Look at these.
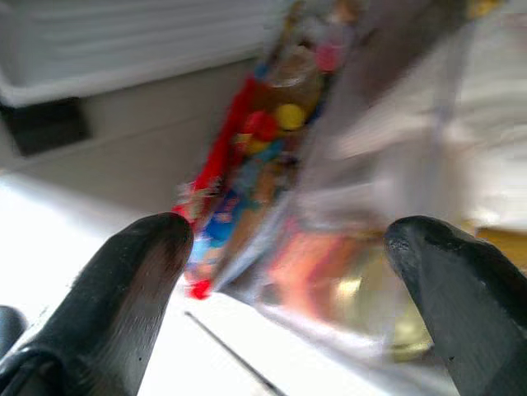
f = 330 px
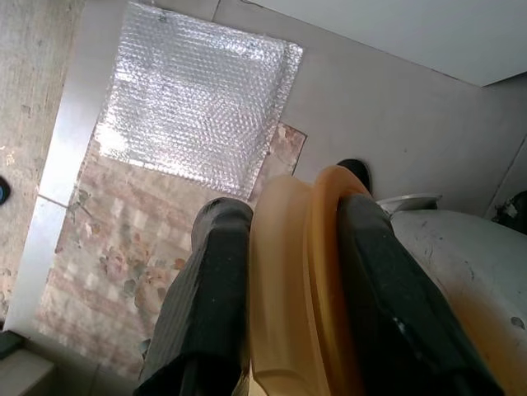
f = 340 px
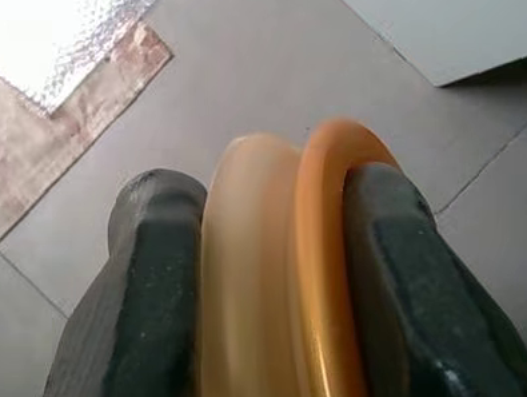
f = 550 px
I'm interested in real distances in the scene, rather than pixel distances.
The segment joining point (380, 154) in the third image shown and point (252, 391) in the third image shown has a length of 5.7 cm.
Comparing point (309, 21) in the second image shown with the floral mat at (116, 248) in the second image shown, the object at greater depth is the floral mat at (116, 248) in the second image shown.
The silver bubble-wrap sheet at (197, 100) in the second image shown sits 60.9 cm from the camera.
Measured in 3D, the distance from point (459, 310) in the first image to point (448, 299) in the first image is 0.3 cm.
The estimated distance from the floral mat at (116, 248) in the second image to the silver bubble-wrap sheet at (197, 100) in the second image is 35.7 cm.
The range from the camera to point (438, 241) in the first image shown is 7.7 cm.
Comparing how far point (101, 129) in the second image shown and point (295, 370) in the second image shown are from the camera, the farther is point (101, 129) in the second image shown.
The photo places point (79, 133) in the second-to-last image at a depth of 67.2 cm.
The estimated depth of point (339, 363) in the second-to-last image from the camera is 6.2 cm.
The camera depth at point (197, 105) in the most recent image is 62.2 cm.
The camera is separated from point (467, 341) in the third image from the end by 6.9 cm.
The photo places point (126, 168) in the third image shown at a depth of 62.8 cm.
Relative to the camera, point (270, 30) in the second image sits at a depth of 58.0 cm.
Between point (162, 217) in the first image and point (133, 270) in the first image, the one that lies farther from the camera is point (162, 217) in the first image.
